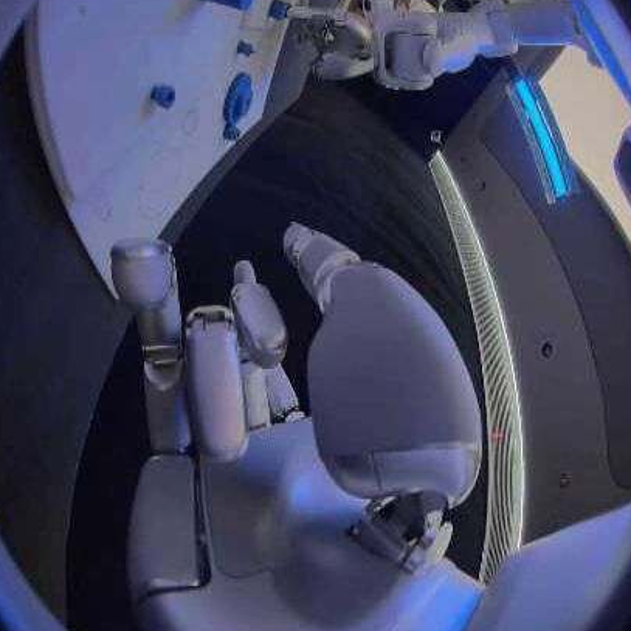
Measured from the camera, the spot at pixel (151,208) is 15.5 cm away.
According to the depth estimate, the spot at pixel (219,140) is 23.5 cm from the camera.
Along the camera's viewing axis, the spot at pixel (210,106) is 16.8 cm out.
